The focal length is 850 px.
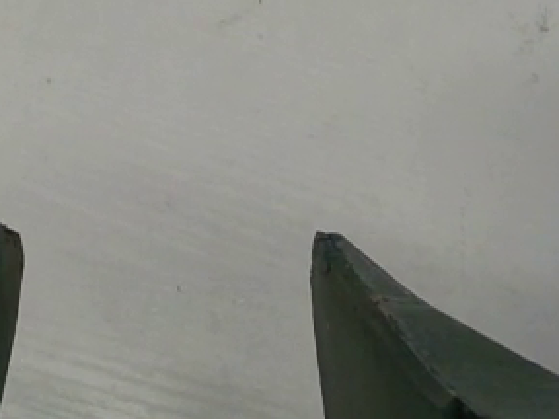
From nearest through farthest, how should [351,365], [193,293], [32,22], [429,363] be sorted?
[429,363]
[351,365]
[193,293]
[32,22]

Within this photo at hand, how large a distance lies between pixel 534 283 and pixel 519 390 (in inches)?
6.77

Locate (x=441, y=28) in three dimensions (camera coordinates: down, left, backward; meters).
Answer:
(-0.059, -0.052, -0.279)

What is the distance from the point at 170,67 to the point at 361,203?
0.230ft

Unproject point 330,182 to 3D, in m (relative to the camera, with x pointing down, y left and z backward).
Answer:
(-0.008, -0.014, -0.247)

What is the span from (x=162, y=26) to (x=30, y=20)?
41mm

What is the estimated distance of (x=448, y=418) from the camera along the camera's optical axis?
7.2 cm

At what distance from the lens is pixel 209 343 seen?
8.68 inches

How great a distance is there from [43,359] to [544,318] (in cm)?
13.6

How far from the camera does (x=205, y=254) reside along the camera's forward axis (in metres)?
0.230

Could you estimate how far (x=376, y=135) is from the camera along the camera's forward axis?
10.13 inches

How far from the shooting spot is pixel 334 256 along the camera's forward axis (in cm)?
12.9

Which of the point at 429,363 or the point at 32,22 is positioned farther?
the point at 32,22

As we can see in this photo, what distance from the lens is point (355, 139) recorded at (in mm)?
255

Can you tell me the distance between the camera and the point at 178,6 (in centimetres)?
26.3

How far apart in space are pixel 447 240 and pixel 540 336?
35 mm

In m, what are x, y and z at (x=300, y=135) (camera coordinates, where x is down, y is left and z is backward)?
(-0.022, -0.006, -0.252)

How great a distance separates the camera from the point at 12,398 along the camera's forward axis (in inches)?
8.06

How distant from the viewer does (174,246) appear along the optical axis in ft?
0.754

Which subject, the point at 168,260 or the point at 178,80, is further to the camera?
the point at 178,80

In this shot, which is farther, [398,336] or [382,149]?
[382,149]

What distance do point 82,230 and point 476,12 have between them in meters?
0.151

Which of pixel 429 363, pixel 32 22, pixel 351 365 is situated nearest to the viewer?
pixel 429 363
